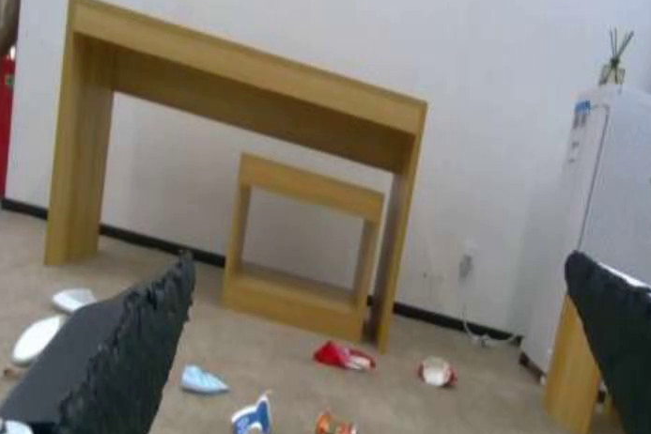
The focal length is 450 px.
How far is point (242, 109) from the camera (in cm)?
197.7
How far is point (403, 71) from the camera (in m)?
2.330
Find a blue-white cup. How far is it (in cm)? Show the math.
Pixel: (252, 421)
Edges: (233, 429), (270, 424)
Size in the image = √((270 - 233)² + (429 - 424)²) = 37 px
Actual size ≈ 8.5 cm
Depth = focal length × actual size / size in the image = 450 × 8.5 / 37 = 103.4 cm
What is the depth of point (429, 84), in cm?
234.6
